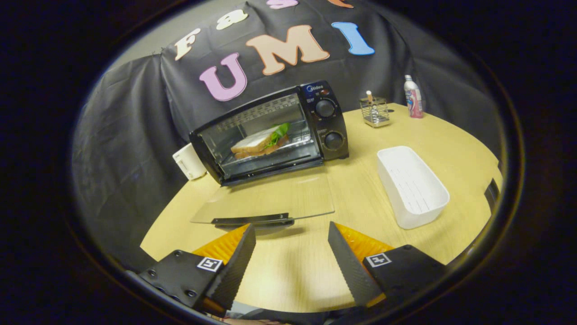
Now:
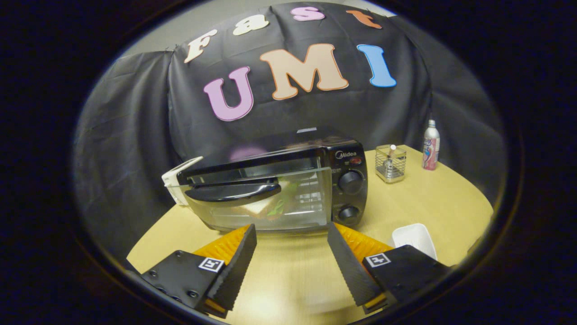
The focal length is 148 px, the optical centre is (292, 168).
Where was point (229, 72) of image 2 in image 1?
[220, 60]
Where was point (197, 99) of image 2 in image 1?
[194, 88]
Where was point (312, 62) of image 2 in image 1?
[293, 41]
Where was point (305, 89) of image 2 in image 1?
[291, 63]
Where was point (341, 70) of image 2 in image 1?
[321, 44]
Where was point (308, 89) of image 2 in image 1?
[294, 63]
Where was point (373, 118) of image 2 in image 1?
[358, 81]
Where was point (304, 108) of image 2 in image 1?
[293, 79]
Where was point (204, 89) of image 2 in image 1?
[200, 78]
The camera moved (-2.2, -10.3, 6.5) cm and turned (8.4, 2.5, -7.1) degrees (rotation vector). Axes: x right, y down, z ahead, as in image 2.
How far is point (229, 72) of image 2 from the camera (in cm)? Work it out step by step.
Same point in image 1: (220, 60)
Lens distortion: too large to triangulate
Estimated depth ~ 58.9 cm
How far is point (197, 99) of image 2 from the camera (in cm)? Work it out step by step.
Same point in image 1: (194, 88)
Lens distortion: too large to triangulate
Estimated depth ~ 67.5 cm
